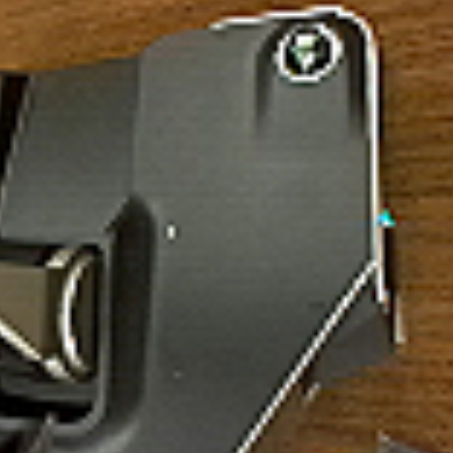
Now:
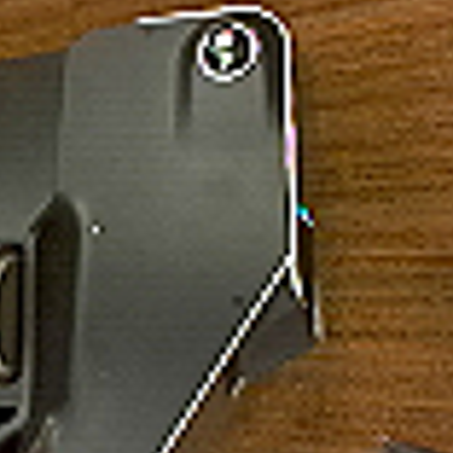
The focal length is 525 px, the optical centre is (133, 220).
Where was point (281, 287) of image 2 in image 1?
[363, 293]
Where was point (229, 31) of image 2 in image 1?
[310, 32]
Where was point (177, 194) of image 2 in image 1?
[253, 197]
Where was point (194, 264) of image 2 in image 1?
[271, 267]
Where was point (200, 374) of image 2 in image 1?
[275, 381]
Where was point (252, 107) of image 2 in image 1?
[333, 109]
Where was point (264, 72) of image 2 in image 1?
[345, 73]
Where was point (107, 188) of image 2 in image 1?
[182, 191]
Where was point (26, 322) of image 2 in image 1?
[102, 321]
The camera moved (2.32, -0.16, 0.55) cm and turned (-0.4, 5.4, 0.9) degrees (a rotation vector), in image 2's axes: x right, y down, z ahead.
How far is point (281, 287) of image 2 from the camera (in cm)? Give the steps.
In image 1: (363, 293)
Lens distortion: small
Corrected for the turn = (363, 293) rotated by (0.4, -5.4, -0.9) degrees = (307, 284)
Shift in x = 307 - 281 = 26 px
Pixels from centre = 307 - 133 = 174 px
Depth = (focal length × move right - pixels from centre × move ahead) / shift = (525 × 2.32 - 174 × 0.55) / 26 = (1218 - 95.7) / 26 = 1122.3 / 26 = 43.2 cm
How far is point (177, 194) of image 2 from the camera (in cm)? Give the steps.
In image 1: (253, 197)
Lens distortion: small
Corrected for the turn = (253, 197) rotated by (0.4, -5.4, -0.9) degrees = (202, 192)
Shift in x = 202 - 177 = 25 px
Pixels from centre = 202 - 133 = 69 px
Depth = (focal length × move right - pixels from centre × move ahead) / shift = (525 × 2.32 - 69 × 0.55) / 25 = (1218 - 37.95) / 25 = 1180.05 / 25 = 47.2 cm
